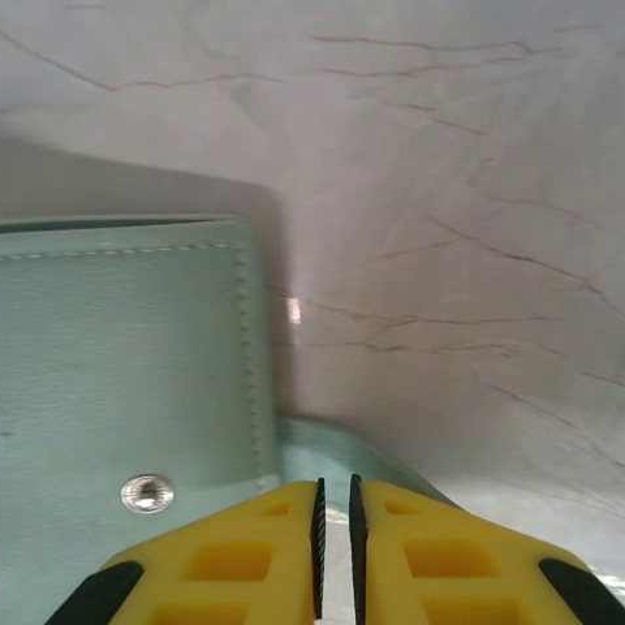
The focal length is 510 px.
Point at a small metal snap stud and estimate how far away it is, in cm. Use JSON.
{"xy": [146, 492], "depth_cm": 10.0}
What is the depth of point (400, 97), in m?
0.077
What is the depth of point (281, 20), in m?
0.076
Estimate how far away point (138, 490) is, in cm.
10.0
